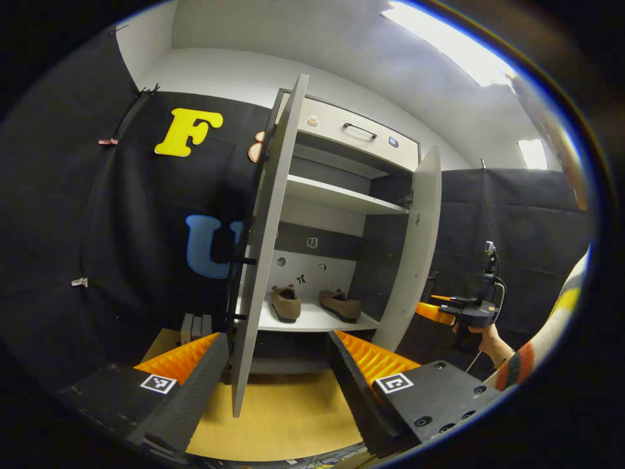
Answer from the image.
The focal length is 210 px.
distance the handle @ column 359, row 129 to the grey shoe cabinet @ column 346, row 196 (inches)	10.0
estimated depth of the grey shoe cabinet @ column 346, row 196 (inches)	24.2
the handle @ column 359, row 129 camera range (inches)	22.7
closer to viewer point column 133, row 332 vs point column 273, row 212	point column 273, row 212
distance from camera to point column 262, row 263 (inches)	9.5
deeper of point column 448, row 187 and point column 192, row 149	point column 448, row 187
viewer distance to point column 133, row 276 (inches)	25.2
